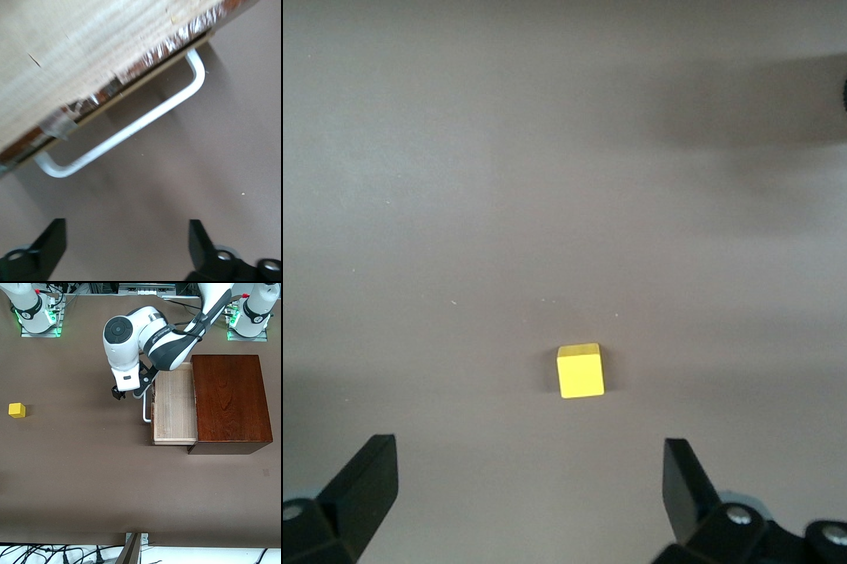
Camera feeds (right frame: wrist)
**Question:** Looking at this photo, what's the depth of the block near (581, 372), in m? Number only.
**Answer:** 0.513

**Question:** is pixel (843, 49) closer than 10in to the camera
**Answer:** no

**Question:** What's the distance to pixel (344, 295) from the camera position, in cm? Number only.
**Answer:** 56.5

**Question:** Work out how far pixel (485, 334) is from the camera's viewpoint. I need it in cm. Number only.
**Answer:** 56.4

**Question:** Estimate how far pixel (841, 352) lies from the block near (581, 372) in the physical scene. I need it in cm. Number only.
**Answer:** 32.1

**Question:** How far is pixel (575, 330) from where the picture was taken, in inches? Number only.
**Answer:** 22.0

